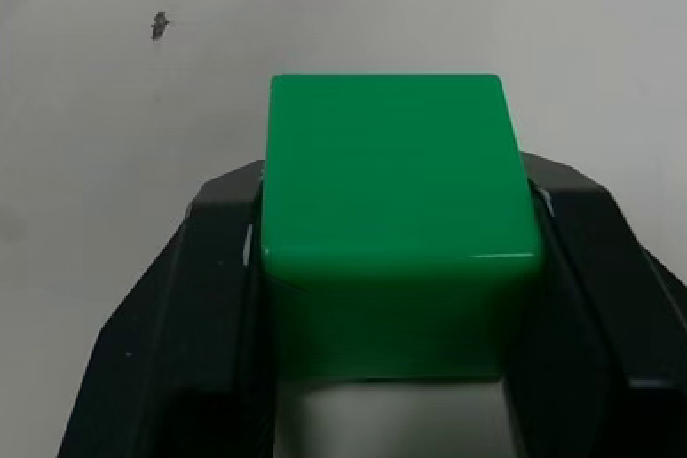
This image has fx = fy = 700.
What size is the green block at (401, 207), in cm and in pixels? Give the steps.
Physical size ≈ 3.6 cm
Edge pixels: (401, 75), (401, 377)
Apparent size = 377 - 75 = 302 px
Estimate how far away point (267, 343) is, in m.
0.069
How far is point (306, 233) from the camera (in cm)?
7.0
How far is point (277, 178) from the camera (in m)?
0.075
